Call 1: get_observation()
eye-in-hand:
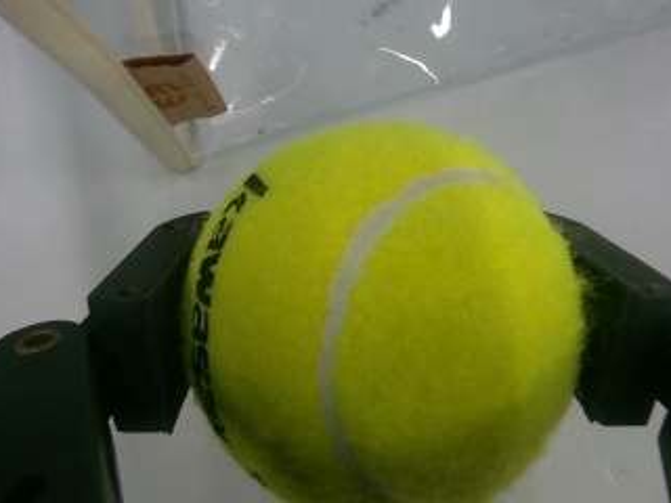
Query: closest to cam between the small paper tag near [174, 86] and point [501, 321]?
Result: It's point [501, 321].
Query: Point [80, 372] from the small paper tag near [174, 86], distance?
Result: approx 8cm
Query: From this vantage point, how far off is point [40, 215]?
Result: Roughly 17cm.
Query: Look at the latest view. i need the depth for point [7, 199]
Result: Roughly 17cm from the viewpoint.
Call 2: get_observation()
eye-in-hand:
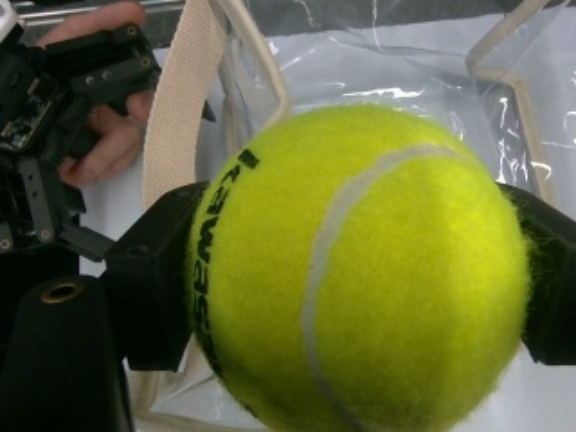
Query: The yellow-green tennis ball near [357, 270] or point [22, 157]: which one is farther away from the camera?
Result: Point [22, 157] is the farther one.
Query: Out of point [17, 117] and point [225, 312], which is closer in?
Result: Point [225, 312] is closer to the camera.
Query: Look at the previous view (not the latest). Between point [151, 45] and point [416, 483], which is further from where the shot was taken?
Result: Point [151, 45] is farther.
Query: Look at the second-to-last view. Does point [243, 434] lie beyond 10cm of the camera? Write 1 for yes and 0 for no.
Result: 0
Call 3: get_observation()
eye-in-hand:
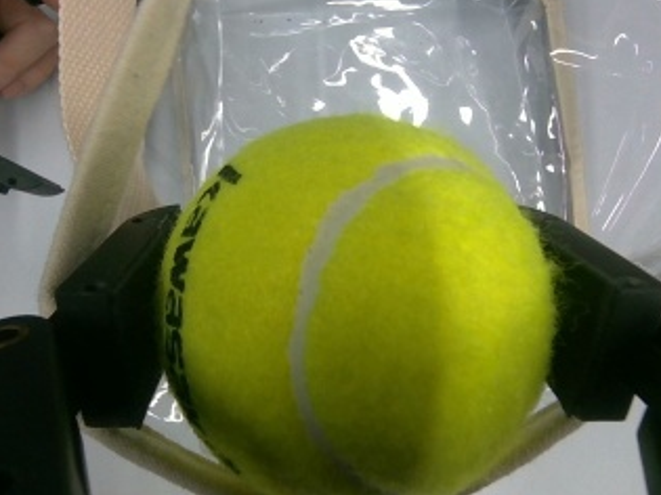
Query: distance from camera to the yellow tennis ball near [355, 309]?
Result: About 6cm.
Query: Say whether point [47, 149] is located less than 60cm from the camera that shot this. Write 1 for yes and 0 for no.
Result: 1
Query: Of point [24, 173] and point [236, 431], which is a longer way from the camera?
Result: That's point [24, 173].
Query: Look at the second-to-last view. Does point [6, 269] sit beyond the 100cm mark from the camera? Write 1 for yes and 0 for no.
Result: 0
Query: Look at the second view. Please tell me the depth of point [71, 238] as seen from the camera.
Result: Its depth is about 22cm.
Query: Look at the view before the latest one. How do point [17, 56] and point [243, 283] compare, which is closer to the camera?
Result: Closer: point [243, 283]
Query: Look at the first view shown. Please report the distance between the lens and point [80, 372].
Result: About 6cm.
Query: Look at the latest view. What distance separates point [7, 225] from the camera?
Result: The camera is 28cm from point [7, 225].
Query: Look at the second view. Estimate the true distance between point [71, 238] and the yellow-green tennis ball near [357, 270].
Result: Approximately 20cm.
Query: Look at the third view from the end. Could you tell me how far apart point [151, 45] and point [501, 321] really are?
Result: Best guess: 17cm.
